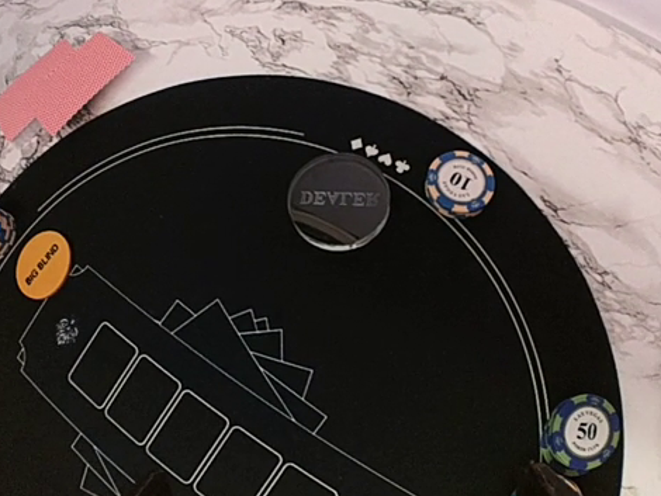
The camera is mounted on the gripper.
Prompt: Tell me: the spot at pixel column 526, row 139 or the spot at pixel column 421, row 3, which is nearer the camera?
Response: The spot at pixel column 526, row 139.

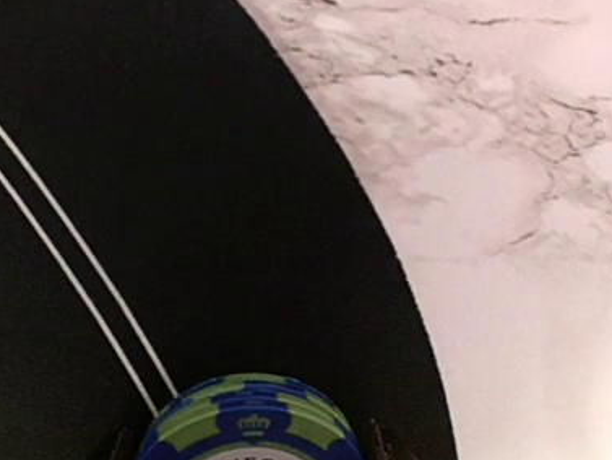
Prompt: Tell me: the spot at pixel column 568, row 239 or the spot at pixel column 299, row 421, which is nearer the camera?
Response: The spot at pixel column 299, row 421.

